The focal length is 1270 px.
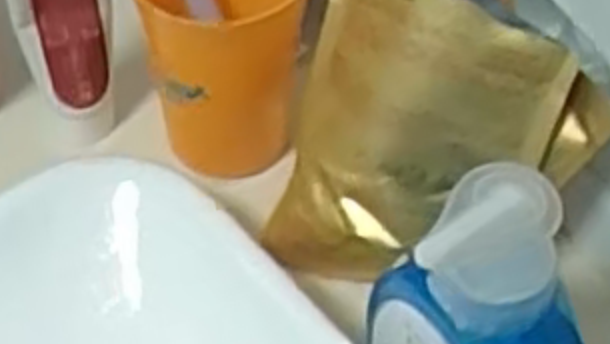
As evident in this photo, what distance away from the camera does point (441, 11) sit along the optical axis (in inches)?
19.89

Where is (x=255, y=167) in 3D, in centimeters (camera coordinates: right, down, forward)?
(-2.5, -0.2, 61.9)

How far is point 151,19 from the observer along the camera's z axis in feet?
1.75

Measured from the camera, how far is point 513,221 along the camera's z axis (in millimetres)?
405

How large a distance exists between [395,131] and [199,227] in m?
0.09

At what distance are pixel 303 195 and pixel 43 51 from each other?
141 mm

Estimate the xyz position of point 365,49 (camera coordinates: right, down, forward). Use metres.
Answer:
(0.025, -0.051, 0.528)

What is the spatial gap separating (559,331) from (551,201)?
0.233ft

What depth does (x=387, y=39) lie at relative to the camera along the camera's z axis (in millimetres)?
519

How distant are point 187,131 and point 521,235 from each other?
0.23 metres

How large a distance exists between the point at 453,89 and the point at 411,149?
0.03 meters

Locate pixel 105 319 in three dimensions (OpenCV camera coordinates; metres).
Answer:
(-0.084, 0.062, 0.529)

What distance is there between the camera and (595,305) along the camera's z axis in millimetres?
587

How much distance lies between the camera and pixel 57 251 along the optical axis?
1.732ft

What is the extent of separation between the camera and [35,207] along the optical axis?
1.737 ft

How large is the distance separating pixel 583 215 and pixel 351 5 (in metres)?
0.14

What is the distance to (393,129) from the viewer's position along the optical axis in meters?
0.52

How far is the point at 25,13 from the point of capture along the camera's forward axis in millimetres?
564
